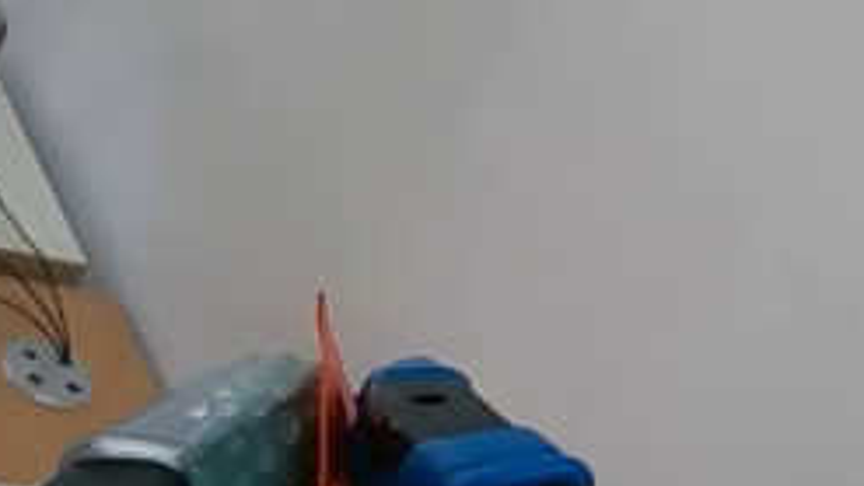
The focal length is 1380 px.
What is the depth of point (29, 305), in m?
1.085
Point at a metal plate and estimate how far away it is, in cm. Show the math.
Pixel: (61, 386)
Endpoints: (4, 350), (87, 402)
Size in the image = sqrt((87 - 4)^2 + (402 - 350)^2) = 98 px
Actual size ≈ 7.2 cm
Depth = focal length * actual size / size in the image = 1380 * 7.2 / 98 = 101.4 cm
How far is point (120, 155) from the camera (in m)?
1.191
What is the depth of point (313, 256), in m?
0.992
